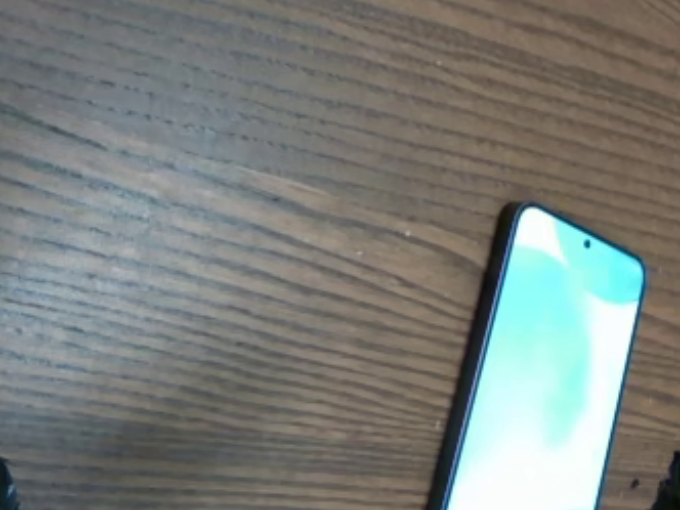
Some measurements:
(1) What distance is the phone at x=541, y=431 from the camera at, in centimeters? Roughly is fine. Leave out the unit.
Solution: 23
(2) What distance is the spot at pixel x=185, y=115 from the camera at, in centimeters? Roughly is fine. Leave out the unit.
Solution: 18
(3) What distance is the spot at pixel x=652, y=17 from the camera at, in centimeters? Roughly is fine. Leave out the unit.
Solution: 28
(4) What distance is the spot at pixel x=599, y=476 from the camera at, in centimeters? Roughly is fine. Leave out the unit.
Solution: 25
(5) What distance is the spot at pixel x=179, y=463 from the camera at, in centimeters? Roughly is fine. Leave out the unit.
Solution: 18
